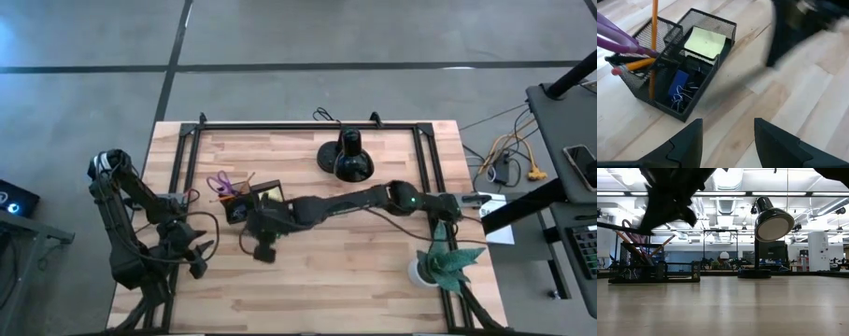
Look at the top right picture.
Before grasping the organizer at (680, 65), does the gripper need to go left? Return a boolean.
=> true
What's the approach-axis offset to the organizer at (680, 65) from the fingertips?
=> Looks like 8 inches.
